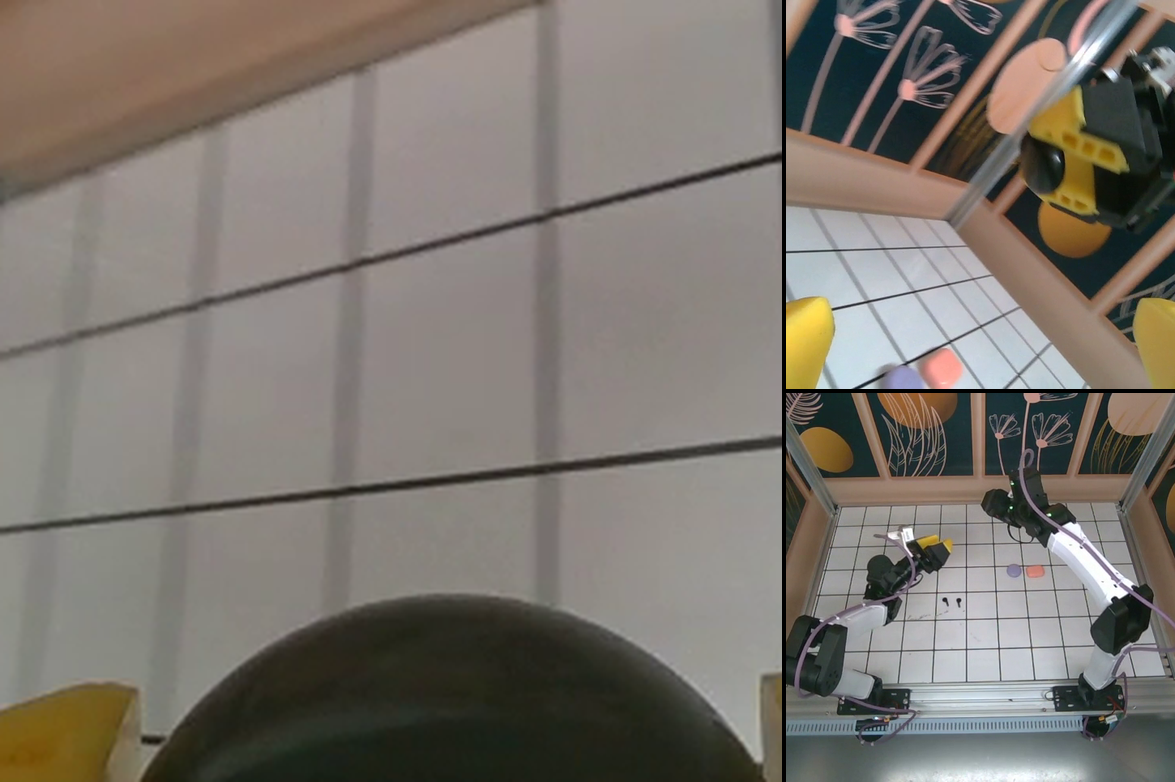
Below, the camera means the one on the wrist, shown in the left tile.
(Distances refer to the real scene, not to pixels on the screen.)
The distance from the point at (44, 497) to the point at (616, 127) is 35.6 cm.
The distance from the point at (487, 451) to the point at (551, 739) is 39.6 cm.
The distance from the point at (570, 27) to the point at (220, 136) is 20.8 cm.
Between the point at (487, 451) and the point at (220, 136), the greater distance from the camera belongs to the point at (220, 136).
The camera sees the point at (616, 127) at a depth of 47.1 cm.
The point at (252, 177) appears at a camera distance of 60.4 cm.
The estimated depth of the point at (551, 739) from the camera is 8.1 cm.
